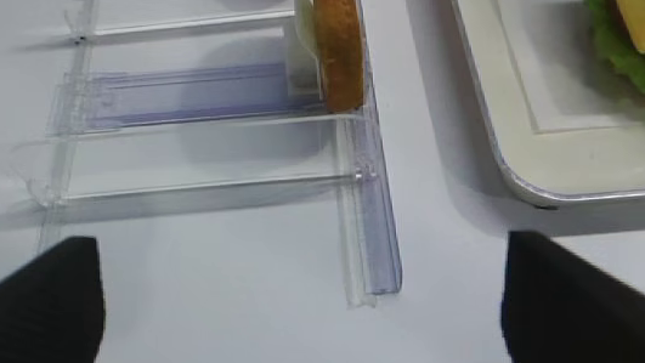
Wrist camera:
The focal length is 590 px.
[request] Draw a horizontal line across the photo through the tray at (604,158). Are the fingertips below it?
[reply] Yes.
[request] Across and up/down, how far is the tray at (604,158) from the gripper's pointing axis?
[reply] The in-plane displacement from the gripper axis to the tray at (604,158) amounts to 16.1 centimeters to the right and 5.4 centimeters down.
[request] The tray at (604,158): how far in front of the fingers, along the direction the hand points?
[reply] Along the gripper's pointing direction, the tray at (604,158) lies ahead of the fingertips by 18.4 centimeters.
